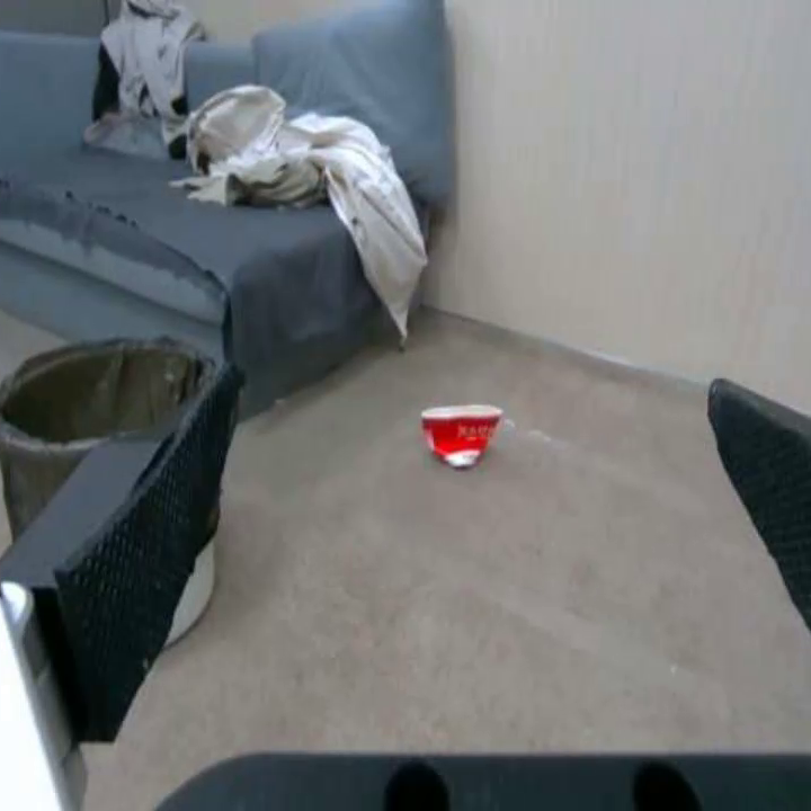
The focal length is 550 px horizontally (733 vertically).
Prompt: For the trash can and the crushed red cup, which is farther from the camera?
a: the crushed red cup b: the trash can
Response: a

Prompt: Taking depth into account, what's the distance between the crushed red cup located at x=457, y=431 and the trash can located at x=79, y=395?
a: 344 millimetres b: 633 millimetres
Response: b

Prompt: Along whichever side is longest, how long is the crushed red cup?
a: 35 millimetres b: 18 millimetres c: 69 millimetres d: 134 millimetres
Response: d

